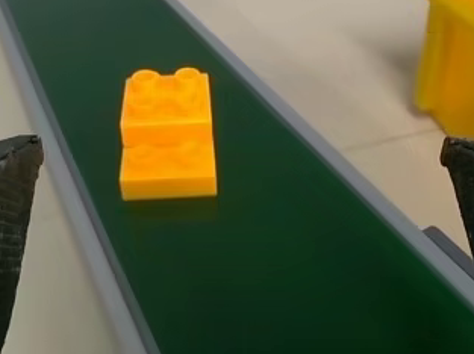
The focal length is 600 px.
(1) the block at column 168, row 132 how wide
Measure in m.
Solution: Best guess: 0.029 metres.
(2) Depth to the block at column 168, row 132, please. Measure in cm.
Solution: It's roughly 18.6 centimetres from the lens.
